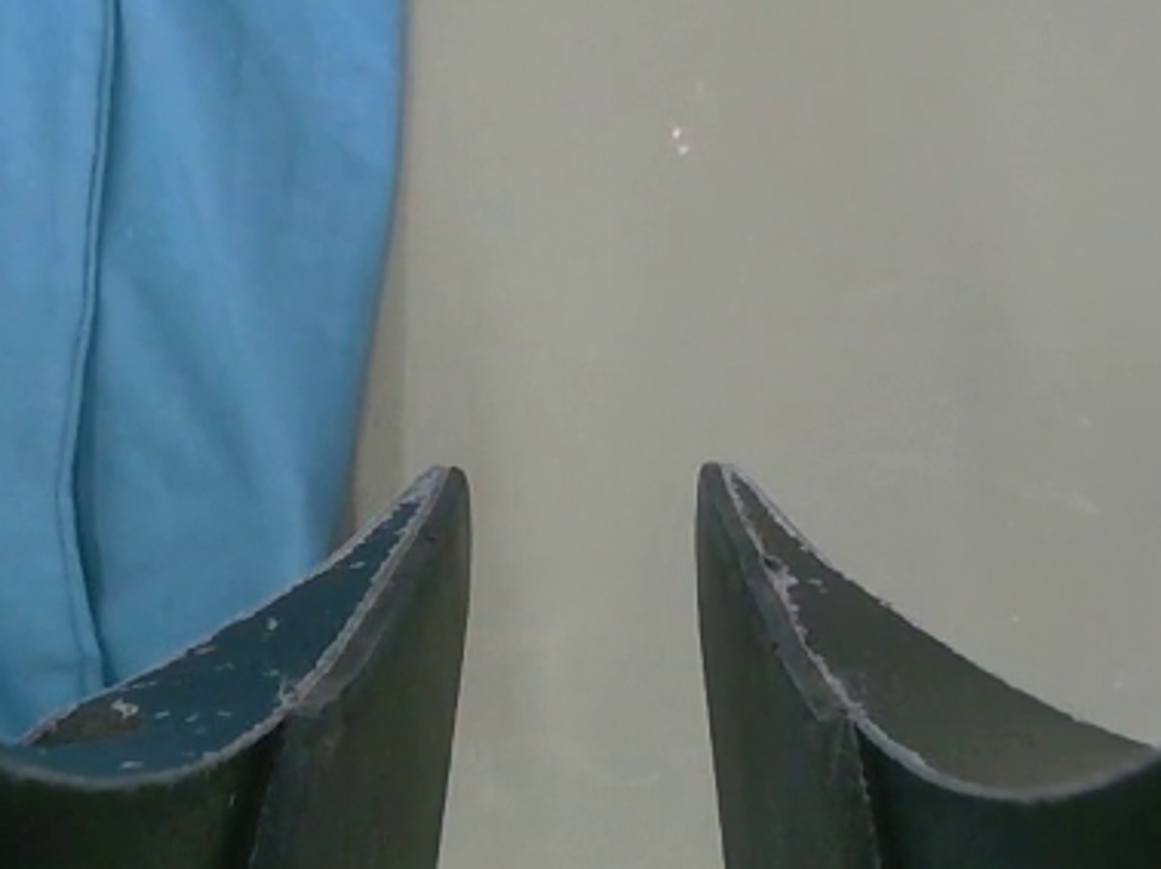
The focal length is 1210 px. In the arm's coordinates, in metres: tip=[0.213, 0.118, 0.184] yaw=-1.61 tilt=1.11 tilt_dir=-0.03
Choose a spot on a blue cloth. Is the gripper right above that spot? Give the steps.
Blue cloth: at (35, 145)
Where the gripper would land: (608, 560)
Gap right in the image ≈ -0.159 m
Gap up in the image ≈ 0.112 m
Image right, in the arm's axes = (cos(yaw), sin(yaw)) = (cos(-1.61), sin(-1.61)) = (-0.039, -0.999)
Image up, in the arm's axes = (-sin(yaw), cos(yaw)) = (0.999, -0.039)
Move = gap right · image right + gap up · image up = -0.159 · (-0.039, -0.999) + 0.112 · (0.999, -0.039) = (0.118, 0.154) m
Goal = tip + move = (0.213, 0.118) + (0.118, 0.154) = (0.331, 0.272) m
Length of the move = √(0.118² + 0.154²) = 0.194 m
Lined up (within 0.02 m)? 0.194 ≥ 0.02, so no
